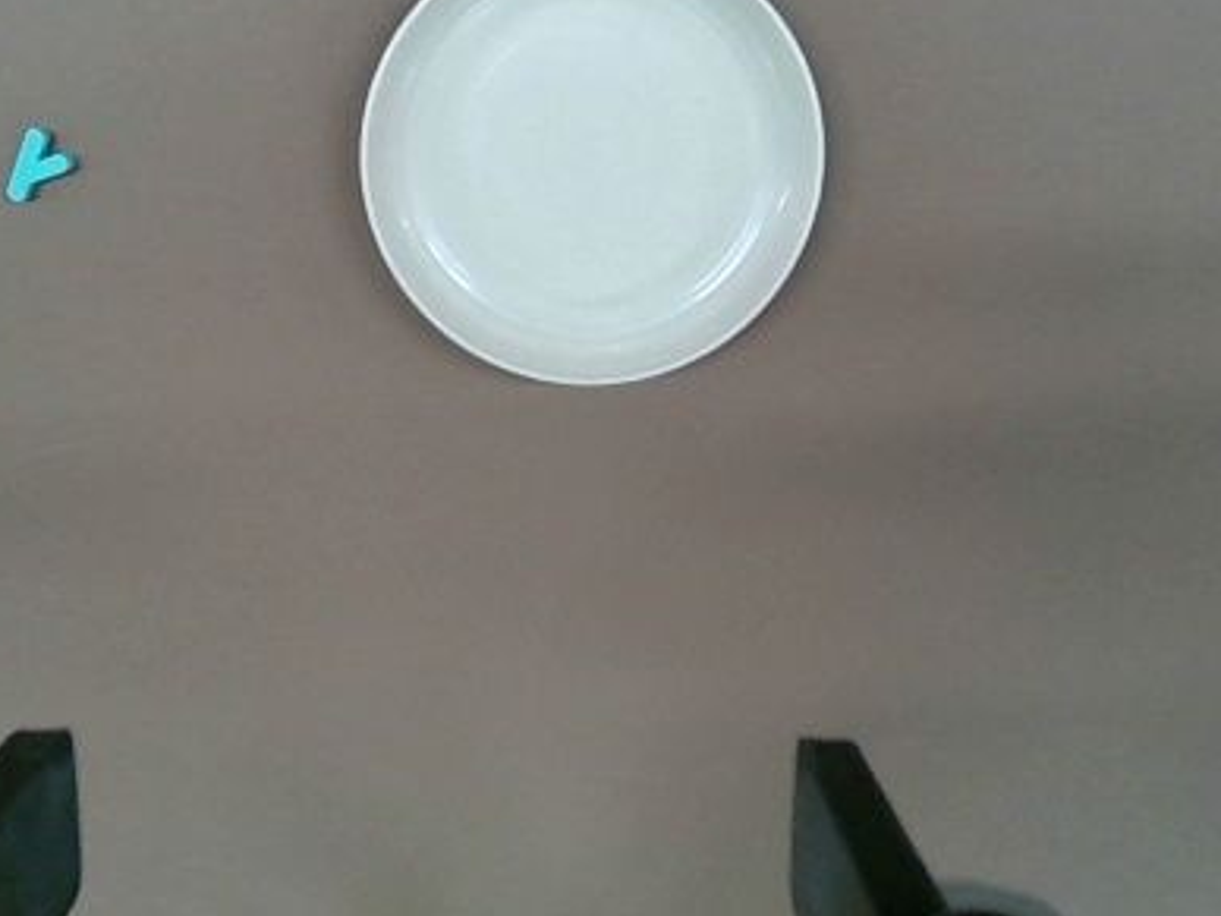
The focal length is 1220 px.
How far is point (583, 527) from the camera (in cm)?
59.4
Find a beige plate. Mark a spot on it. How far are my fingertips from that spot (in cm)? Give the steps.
Where the fingertips would meet: at (446, 766), depth: about 16.4 cm
Beige plate: at (593, 152), depth: about 54.2 cm
Ahead = object depth - fingertip depth = 54.2 - 16.4 = 37.8 cm
Right of the fingertips: about 4.0 cm
Down from the fingertips: about -13.5 cm
Total distance = sqrt(ahead^2 + right^2 + down^2) = sqrt(37.8^2 + 4.0^2 + (-13.5)^2) = 40.3 cm
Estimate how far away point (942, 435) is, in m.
0.578
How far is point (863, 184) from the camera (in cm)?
54.8
